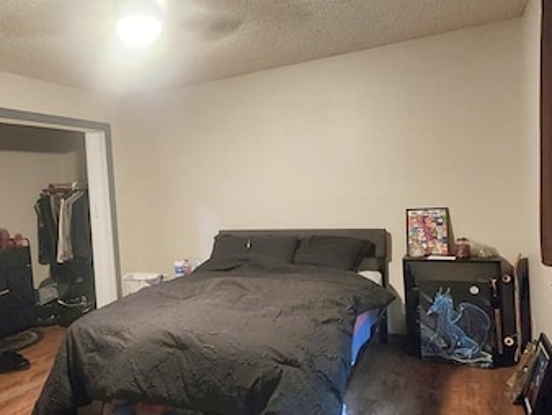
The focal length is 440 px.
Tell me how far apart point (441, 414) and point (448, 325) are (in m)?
0.84

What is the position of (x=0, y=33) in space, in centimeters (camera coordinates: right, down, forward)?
(-174, -109, 256)

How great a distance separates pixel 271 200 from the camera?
405 centimetres

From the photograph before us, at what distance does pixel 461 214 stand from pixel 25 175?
4.57m

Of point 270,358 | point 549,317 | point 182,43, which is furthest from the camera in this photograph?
point 182,43

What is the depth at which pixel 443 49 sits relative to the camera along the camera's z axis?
3.49 m

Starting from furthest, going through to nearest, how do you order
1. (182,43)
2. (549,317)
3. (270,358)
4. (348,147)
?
(348,147), (182,43), (549,317), (270,358)

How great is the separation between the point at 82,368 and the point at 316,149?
2582mm

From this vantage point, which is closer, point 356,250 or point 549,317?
point 549,317

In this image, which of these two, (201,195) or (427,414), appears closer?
(427,414)

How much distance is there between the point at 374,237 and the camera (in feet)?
12.1

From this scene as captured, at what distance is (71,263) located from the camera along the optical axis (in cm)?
478

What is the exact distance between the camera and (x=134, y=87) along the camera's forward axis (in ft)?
13.9

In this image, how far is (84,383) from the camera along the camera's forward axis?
2049 mm

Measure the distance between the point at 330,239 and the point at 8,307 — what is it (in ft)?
10.3

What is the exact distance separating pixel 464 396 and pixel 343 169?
1867 millimetres

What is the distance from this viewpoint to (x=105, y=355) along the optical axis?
199cm

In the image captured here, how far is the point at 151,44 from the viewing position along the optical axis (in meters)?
3.01

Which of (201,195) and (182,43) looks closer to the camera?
(182,43)

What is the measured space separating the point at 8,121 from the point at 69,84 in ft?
2.42

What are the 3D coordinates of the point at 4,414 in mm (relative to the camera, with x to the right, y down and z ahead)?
(-1699, 1287, 2503)

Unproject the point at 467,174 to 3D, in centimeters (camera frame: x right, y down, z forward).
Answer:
(140, -25, 351)

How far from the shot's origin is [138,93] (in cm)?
447
